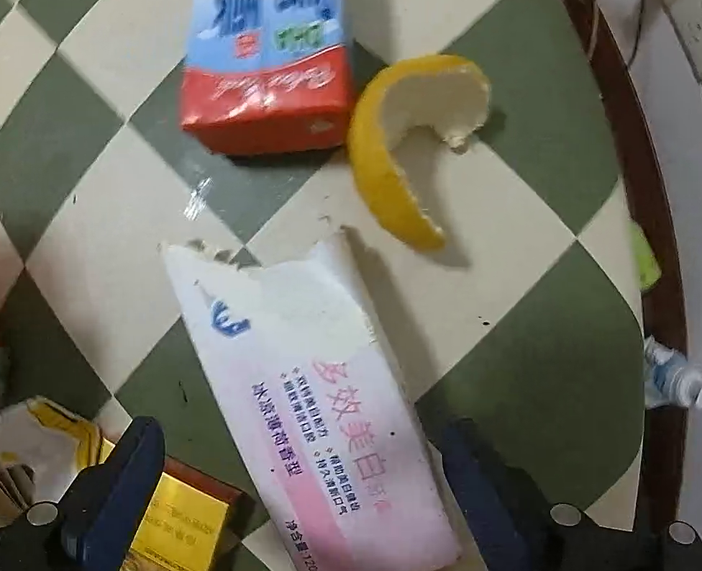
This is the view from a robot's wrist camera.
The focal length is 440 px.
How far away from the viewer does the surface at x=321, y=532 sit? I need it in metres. 0.102 m
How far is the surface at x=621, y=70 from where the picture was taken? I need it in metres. 0.461 m
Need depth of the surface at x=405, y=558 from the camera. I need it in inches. 3.9 in
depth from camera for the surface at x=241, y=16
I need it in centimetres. 11.2 cm
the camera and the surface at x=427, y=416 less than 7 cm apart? no
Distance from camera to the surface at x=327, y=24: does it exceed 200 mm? no
